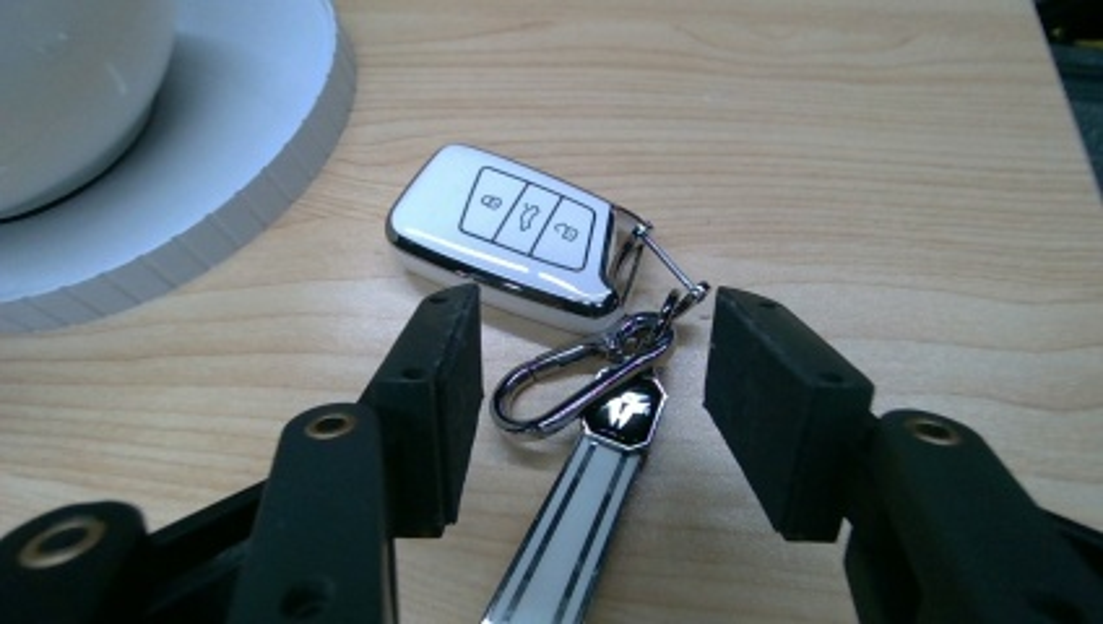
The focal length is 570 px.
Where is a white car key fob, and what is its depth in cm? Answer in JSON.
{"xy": [492, 224], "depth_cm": 14.2}
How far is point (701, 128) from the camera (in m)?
0.174
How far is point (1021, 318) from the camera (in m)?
0.138
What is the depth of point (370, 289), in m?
0.155
